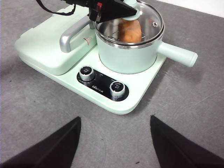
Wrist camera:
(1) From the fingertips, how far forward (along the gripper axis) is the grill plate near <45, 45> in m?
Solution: 0.299 metres
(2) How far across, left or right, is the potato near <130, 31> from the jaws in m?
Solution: Right: 0.033 metres
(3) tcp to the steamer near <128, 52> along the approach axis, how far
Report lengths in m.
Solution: 0.222 metres
